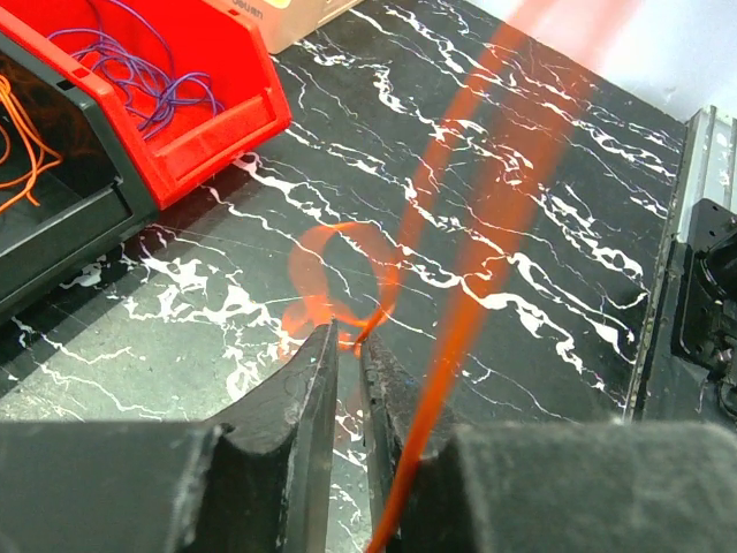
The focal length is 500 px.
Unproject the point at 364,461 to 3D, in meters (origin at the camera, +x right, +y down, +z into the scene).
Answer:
(-0.002, 0.097, 0.260)

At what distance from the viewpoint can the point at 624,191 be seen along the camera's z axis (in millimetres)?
463

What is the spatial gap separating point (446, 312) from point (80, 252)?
0.216m

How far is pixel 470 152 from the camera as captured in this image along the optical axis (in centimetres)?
43.0

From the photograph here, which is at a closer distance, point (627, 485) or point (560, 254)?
point (627, 485)

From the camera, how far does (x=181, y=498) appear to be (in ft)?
0.110

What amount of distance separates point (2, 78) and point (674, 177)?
1.813 ft

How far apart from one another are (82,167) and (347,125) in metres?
0.205

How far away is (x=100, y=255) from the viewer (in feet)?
0.835

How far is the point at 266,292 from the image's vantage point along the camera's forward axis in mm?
299

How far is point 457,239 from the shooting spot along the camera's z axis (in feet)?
1.210

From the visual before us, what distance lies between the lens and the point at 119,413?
0.783 feet

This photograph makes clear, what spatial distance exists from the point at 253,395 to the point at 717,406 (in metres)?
0.373

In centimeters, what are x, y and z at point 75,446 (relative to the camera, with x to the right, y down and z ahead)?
(-2.0, 1.1, 3.2)

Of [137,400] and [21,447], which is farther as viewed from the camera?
[137,400]

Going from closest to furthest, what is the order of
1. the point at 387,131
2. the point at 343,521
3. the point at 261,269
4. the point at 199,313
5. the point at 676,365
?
the point at 343,521 < the point at 199,313 < the point at 261,269 < the point at 676,365 < the point at 387,131

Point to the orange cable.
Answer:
(473, 265)

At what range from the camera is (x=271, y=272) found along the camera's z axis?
12.11 inches
